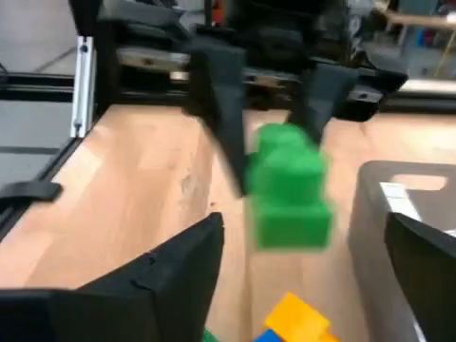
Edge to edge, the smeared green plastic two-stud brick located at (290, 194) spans 3.3 cm.
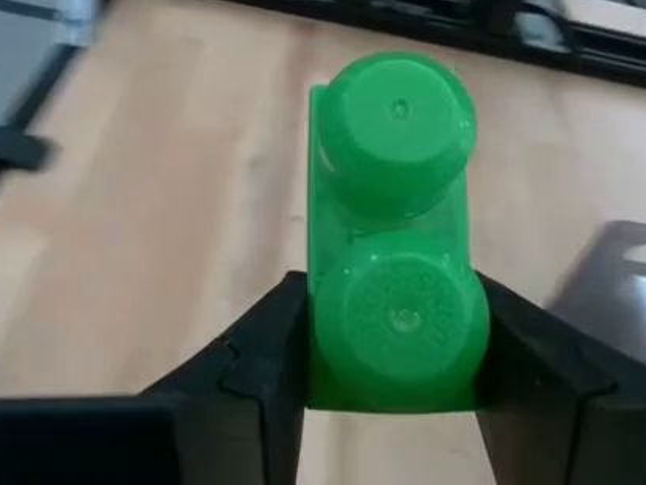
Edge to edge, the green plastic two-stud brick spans 2.8 cm.
